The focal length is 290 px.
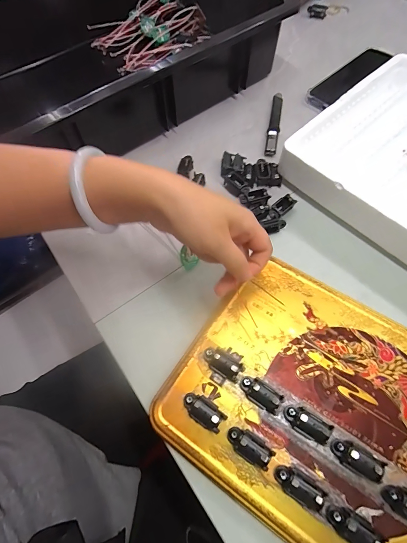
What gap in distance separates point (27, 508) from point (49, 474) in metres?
0.03

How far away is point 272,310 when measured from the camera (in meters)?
0.28

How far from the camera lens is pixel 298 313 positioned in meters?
0.28

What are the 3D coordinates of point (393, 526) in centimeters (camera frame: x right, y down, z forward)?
(13.3, 17.8, 20.4)

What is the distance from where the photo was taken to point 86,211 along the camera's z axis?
0.750 ft

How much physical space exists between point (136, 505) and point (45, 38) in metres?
0.70

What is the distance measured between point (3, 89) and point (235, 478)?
63.7 centimetres

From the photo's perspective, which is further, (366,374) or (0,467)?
(0,467)

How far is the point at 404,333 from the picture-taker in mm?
263

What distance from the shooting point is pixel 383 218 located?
0.959 ft

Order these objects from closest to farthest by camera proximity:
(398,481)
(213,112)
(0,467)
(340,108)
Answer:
(398,481)
(0,467)
(340,108)
(213,112)

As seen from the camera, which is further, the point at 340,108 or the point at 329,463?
the point at 340,108

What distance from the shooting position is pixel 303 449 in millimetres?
224

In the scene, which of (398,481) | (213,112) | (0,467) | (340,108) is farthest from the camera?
(213,112)

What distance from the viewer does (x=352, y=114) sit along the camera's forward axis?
1.192 feet

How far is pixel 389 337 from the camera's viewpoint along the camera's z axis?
0.26m

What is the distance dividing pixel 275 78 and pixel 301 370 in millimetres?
440

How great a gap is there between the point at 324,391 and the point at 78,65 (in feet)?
2.00

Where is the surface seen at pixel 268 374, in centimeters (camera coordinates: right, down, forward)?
(5.5, 8.8, 24.8)

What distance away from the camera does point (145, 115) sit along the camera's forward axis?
16.06 inches

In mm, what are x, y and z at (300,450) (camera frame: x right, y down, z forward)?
(74, 137, 224)

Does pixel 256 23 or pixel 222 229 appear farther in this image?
pixel 256 23
